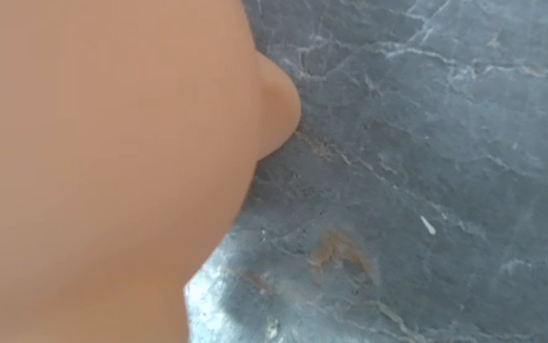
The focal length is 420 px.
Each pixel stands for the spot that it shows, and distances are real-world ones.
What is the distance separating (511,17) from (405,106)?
0.036 m

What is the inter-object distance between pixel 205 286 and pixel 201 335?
0.53 inches

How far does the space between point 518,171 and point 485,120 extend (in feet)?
0.051

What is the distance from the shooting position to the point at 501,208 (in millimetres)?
106

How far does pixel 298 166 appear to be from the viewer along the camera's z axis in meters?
0.119

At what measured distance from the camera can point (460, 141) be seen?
0.107 m

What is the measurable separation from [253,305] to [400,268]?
0.143 feet

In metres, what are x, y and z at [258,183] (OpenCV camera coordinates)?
(-0.003, 0.003, 0.123)

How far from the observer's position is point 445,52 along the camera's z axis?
0.346 feet

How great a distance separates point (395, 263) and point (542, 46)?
0.068 metres

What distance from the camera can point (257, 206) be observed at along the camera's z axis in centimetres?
12.4

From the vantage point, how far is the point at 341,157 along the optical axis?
0.381 feet

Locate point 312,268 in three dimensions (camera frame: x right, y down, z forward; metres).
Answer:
(0.012, 0.025, 0.122)

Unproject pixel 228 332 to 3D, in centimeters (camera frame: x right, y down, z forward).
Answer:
(-1.2, 4.3, 13.1)

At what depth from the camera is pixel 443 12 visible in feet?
0.342

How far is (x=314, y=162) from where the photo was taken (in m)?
0.118

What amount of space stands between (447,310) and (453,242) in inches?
0.70

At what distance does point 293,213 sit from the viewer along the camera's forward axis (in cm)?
12.1
